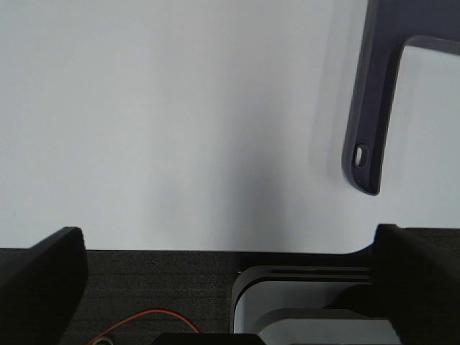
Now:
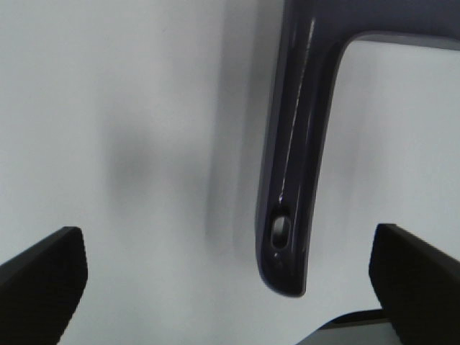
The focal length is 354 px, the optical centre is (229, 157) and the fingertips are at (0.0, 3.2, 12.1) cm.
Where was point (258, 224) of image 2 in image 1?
[346, 152]
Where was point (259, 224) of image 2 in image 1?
[349, 151]
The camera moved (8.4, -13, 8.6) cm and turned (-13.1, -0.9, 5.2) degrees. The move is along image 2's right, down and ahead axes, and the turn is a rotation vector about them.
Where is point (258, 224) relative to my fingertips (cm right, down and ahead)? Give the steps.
Match in image 1: (346, 152)
Lens distortion: small
Corrected for the turn = (346, 152) rotated by (13.1, 0.9, -5.2) degrees = (352, 58)
Disparity in y = 58 - 224 = -166 px
Pixels from centre = 58 - 157 = -99 px
Depth = (focal length * move down - pixels from centre * move ahead) / disparity = (354 * (-13) - (-99) * 8.6) / (-166) = (-4602 - (-851.4)) / (-166) = -3750.6 / (-166) = 22.6 cm
Right of the camera = (x - centre x) * depth / focal length = (258 - 229) * 22.6 / 354 = 1.9 cm
Down from the camera = (y - centre y) * depth / focal length = (224 - 157) * 22.6 / 354 = 4.3 cm
From the fingertips = (right, down, depth) - fingertips = (1.9, 4.3, 22.6) - (0.0, 3.2, 12.1) = (1.9, 1.1, 10.5) cm
Between the fingers? no
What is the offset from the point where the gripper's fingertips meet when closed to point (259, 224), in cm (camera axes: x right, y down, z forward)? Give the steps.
Match in image 1: (349, 151)
Lens distortion: small
Corrected for the turn = (349, 151) rotated by (13.1, 0.9, -5.2) degrees = (355, 56)
Disparity in y = 56 - 224 = -168 px
Pixels from centre = 56 - 157 = -101 px
Depth = (focal length * move down - pixels from centre * move ahead) / disparity = (354 * (-13) - (-101) * 8.6) / (-168) = (-4602 - (-868.6)) / (-168) = -3733.4 / (-168) = 22.2 cm
Right of the camera = (x - centre x) * depth / focal length = (259 - 229) * 22.2 / 354 = 1.9 cm
Down from the camera = (y - centre y) * depth / focal length = (224 - 157) * 22.2 / 354 = 4.2 cm
From the fingertips = (right, down, depth) - fingertips = (1.9, 4.2, 22.2) - (0.0, 3.2, 12.1) = (1.9, 1.0, 10.1) cm
Between the fingers? no
